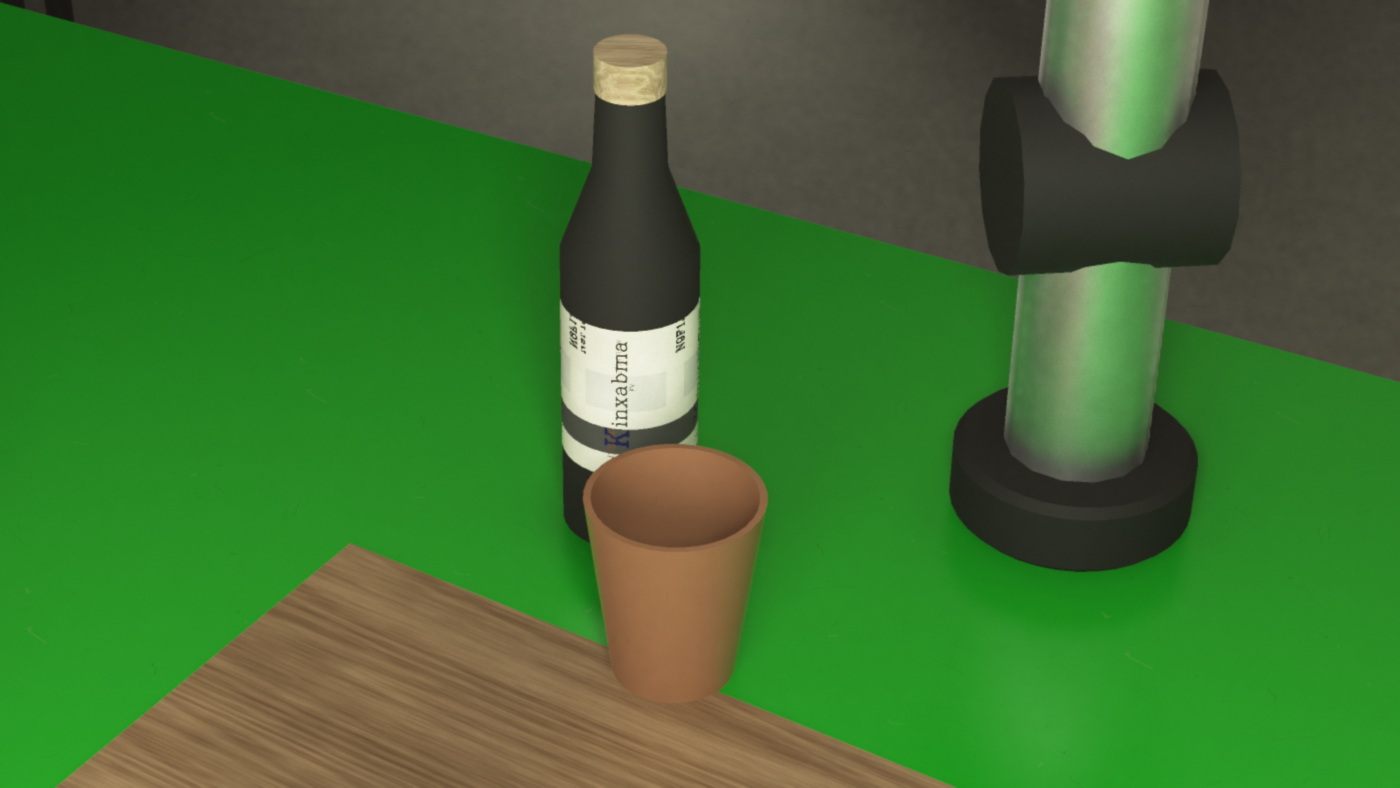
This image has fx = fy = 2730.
From where the picture was taken, the bottle at (627, 281) is about 113.4 cm away.
From where the picture was taken, point (480, 490) is about 124.7 cm away.
From where the picture was taken, the cup at (673, 590) is about 108.1 cm away.
From where the picture was taken, point (1061, 462) is about 119.6 cm away.
From where the picture was taken, point (1086, 333) is about 115.8 cm away.
From where the picture was taken, point (642, 315) is about 114.4 cm away.
